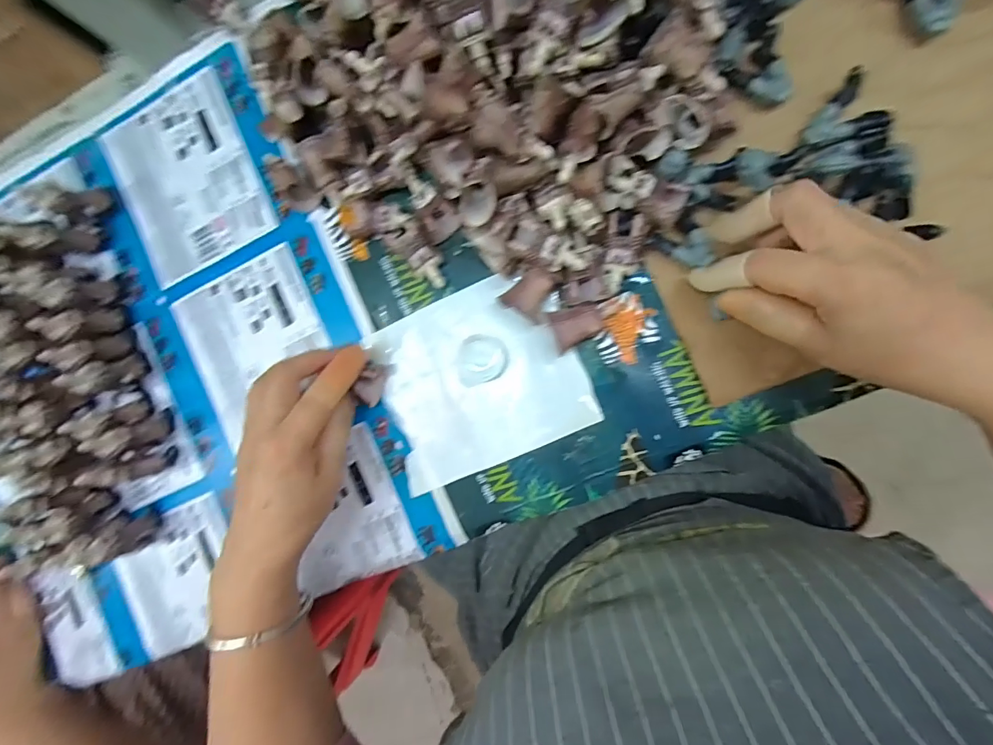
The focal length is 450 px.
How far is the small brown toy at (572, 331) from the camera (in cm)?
29.2
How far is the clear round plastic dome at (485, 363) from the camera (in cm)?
30.7
